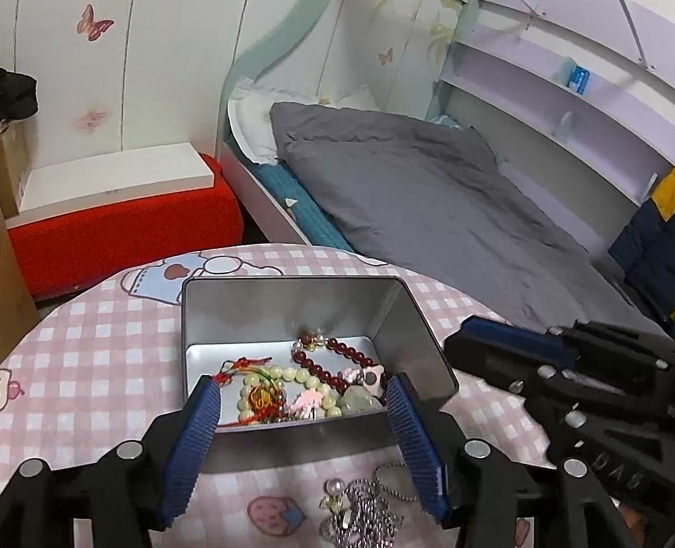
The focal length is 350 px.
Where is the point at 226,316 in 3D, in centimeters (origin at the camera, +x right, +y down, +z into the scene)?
(-6.9, 2.6, 21.5)

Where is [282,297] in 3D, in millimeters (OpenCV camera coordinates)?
(-34, 14, 217)

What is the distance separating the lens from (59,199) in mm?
767

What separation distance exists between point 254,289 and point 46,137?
1.204 m

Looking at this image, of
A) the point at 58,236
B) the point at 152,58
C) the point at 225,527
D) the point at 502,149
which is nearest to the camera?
the point at 225,527

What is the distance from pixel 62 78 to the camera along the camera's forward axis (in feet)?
2.449

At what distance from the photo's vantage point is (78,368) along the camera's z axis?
0.183 metres

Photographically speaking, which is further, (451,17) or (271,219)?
(451,17)

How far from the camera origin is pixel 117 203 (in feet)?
2.865

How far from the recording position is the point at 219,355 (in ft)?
0.746

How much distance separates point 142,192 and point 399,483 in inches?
40.18

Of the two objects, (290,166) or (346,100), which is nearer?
(290,166)

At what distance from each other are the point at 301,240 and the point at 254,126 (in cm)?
51.3

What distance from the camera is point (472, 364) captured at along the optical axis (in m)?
0.141

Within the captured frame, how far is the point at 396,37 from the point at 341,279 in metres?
1.586

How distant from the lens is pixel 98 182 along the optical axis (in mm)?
867

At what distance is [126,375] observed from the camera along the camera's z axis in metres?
0.193

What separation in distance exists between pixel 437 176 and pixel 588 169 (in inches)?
29.47

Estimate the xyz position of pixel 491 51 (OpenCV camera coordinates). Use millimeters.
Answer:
(780, -1089, 1377)

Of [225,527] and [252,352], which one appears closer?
[225,527]

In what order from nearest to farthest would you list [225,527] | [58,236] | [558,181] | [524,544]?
1. [225,527]
2. [524,544]
3. [58,236]
4. [558,181]

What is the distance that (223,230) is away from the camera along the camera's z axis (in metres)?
1.142

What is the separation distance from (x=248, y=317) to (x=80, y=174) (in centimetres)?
105.2
